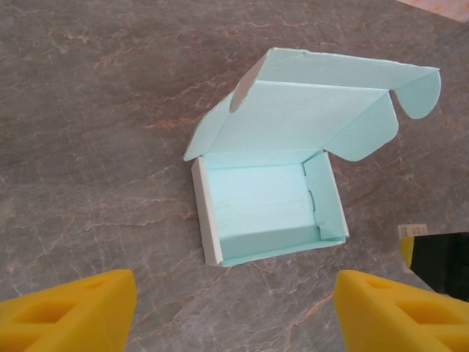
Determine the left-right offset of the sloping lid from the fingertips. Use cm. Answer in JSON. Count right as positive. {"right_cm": 5.2}
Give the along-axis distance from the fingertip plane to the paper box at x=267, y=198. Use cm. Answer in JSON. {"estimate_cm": 22.1}
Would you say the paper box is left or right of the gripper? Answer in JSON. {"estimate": "right"}
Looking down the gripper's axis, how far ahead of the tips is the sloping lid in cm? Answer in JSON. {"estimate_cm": 16.0}
